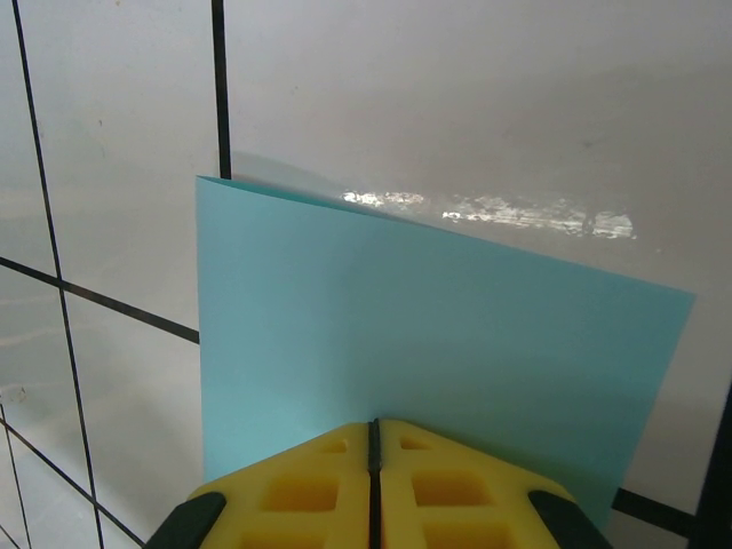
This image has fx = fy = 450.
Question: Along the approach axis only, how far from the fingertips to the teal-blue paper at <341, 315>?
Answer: Something like 1.3 cm.

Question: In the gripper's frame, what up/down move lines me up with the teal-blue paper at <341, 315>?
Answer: It's 2.4 cm up in the gripper's frame.

